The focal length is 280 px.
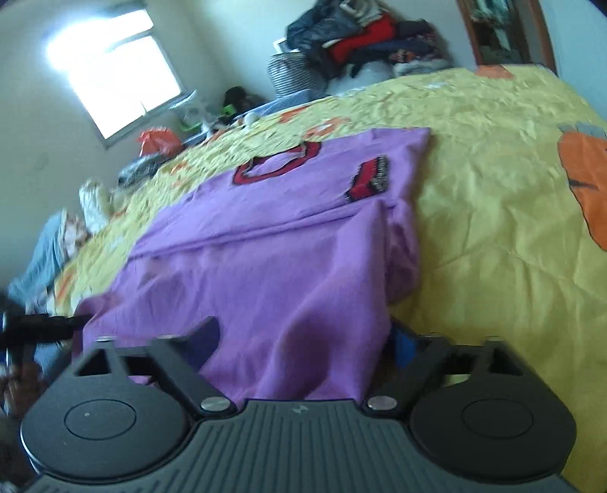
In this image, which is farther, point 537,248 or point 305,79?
point 305,79

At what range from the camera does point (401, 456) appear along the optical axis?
0.132ft

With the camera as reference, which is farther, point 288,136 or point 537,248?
point 288,136

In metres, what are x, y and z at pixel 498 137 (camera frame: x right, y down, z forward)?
(0.217, -0.131, 0.238)

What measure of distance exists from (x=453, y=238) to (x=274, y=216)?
18.5 centimetres

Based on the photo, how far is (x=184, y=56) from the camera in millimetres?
2403

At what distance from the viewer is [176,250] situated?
35.9cm

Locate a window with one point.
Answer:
(113, 72)

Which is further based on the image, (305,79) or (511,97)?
(305,79)

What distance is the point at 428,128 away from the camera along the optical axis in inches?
11.71

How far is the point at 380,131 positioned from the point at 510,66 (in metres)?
0.516

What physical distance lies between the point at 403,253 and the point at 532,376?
0.121 meters

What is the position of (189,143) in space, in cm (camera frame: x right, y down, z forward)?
(-72.5, -73.5, 165.3)

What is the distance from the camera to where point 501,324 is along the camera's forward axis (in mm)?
115

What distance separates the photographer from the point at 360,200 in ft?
0.822

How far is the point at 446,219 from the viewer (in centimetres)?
18.8

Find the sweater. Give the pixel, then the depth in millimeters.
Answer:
[265,242], 274 millimeters

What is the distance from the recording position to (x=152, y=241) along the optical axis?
43.1 centimetres

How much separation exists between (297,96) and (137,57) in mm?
2329
